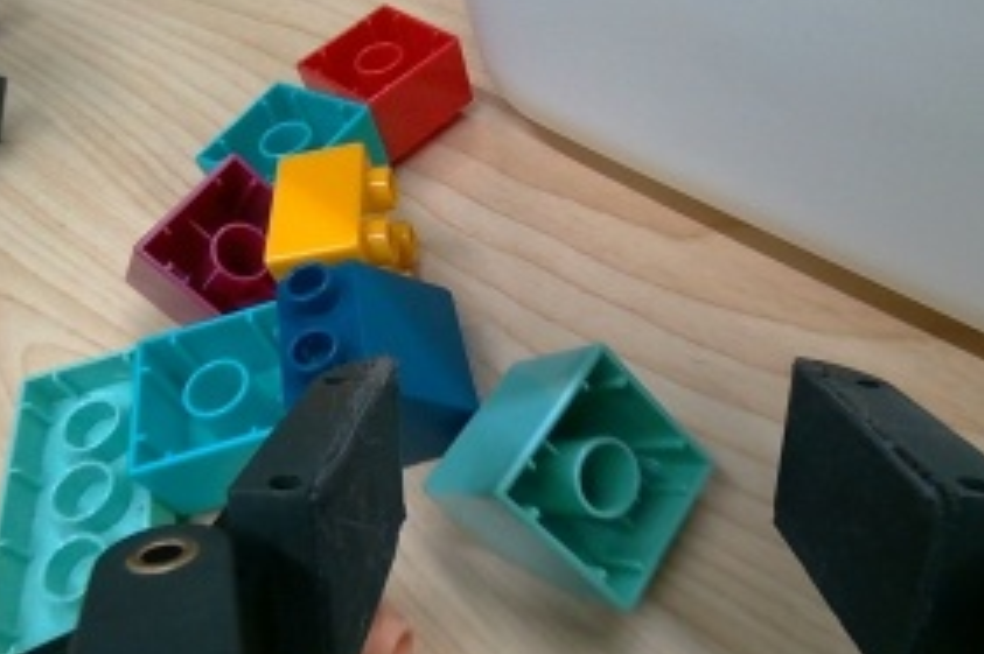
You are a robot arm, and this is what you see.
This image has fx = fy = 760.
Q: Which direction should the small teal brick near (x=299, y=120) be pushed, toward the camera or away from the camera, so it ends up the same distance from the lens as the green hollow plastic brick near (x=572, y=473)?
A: Toward the camera
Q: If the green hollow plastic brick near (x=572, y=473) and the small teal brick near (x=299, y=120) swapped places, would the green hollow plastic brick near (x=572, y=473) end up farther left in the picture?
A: Yes
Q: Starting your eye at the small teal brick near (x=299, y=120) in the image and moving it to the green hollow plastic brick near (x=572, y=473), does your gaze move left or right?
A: Right
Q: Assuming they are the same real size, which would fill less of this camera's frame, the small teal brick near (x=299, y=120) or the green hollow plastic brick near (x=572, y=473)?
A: The small teal brick
